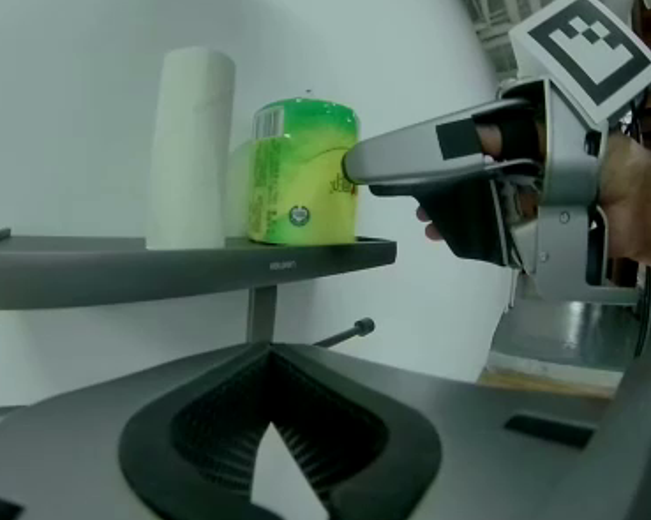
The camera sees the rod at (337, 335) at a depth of 9.5 in.
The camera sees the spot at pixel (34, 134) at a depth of 3.6 in.
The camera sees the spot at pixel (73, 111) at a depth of 4.2 in.
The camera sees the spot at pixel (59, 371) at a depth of 4.9 in.
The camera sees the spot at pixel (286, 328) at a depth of 11.1 in.
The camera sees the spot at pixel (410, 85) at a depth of 17.0 in.
